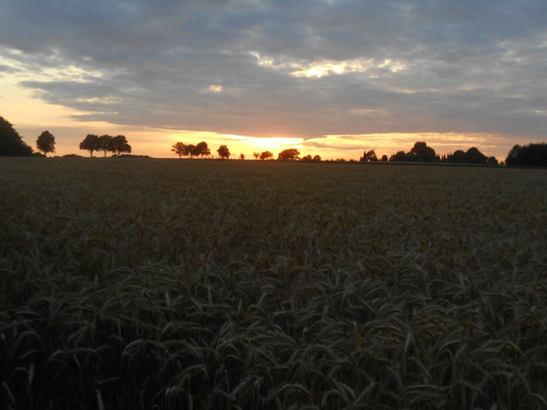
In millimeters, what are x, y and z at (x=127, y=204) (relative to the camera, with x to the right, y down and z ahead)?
(-2459, -5, 7289)

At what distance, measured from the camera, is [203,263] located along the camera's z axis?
11.9 feet

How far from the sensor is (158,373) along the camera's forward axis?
6.88ft

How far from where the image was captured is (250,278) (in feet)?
10.9

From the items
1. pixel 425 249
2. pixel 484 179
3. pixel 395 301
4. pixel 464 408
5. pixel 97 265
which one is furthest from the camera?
pixel 484 179

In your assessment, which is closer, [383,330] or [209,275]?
[383,330]

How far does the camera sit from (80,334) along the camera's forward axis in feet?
7.51

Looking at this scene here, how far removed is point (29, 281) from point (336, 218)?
13.8 feet

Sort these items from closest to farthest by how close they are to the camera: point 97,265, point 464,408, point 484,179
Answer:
point 464,408 → point 97,265 → point 484,179

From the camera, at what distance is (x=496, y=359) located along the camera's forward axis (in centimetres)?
211

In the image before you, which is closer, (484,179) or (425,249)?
(425,249)

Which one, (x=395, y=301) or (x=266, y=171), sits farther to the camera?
(x=266, y=171)

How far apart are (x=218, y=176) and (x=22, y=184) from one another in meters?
8.82

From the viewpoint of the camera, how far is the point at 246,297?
2994mm

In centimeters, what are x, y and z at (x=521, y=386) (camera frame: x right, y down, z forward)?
(117, 86, 204)

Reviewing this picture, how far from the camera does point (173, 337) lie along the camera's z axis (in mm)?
2467

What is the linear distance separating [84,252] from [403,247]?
3200 millimetres

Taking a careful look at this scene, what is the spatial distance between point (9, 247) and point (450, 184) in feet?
55.2

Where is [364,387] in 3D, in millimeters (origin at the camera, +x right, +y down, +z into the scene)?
(432, 871, 2061)

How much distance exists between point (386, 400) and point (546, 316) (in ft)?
4.55

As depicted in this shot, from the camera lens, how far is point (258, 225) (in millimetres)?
5383

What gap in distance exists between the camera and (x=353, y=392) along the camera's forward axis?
73.1 inches

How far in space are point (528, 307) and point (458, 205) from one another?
653 cm
